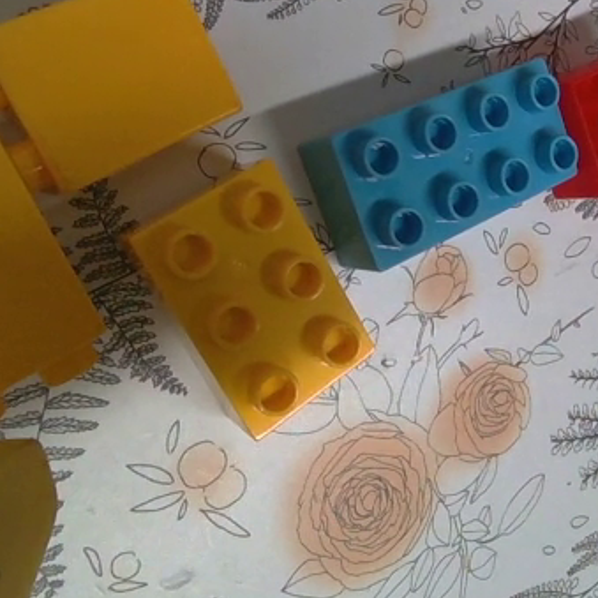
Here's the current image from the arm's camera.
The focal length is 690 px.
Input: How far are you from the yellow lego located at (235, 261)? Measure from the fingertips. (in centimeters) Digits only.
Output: 5.5
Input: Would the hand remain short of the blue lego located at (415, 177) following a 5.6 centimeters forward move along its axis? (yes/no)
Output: yes
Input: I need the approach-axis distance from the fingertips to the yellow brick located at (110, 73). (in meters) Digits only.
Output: 0.056
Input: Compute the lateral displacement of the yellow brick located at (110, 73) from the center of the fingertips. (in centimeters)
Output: 5.2 to the left
